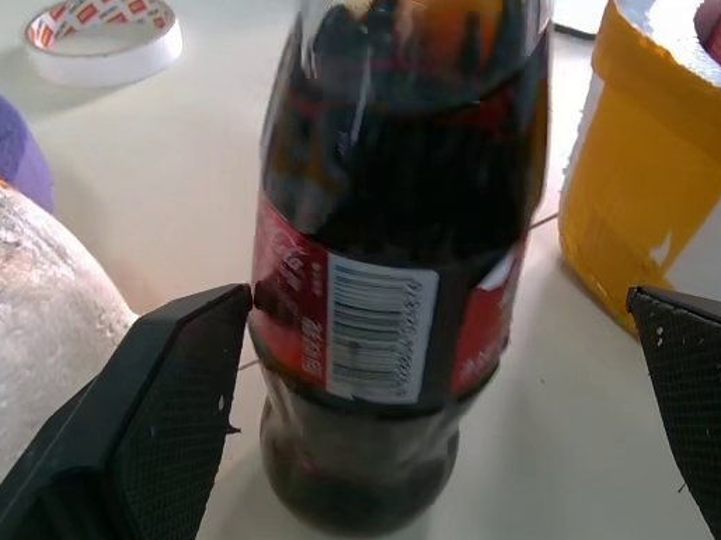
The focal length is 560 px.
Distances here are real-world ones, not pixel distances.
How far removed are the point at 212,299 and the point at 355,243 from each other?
0.085ft

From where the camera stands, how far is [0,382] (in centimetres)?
11.5

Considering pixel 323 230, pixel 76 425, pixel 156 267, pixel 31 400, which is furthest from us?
pixel 156 267

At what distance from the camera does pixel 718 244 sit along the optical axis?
0.148 metres

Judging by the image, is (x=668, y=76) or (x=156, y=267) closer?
(x=668, y=76)

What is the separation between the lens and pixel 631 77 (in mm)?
154

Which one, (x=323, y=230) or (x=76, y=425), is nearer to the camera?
(x=76, y=425)

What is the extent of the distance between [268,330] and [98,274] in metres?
0.060

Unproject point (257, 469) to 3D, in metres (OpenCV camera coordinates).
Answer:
(-0.029, 0.057, 0.161)

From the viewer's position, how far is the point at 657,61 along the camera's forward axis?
0.144 m

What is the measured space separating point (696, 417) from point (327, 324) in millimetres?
58

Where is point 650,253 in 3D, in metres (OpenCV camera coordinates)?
(0.091, -0.005, 0.169)

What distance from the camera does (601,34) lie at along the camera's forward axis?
164 millimetres

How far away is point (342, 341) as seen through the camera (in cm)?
9.3

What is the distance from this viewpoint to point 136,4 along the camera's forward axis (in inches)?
12.82

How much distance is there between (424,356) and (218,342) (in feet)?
0.110

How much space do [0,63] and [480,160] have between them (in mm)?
325

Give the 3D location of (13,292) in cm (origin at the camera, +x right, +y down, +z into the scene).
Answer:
(-7.2, 0.5, 11.8)

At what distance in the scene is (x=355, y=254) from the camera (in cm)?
8.3

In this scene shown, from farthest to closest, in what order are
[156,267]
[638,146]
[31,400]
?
[156,267], [638,146], [31,400]

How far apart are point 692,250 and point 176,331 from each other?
14.6cm

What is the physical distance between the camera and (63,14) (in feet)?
1.043

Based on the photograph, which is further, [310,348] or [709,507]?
[310,348]
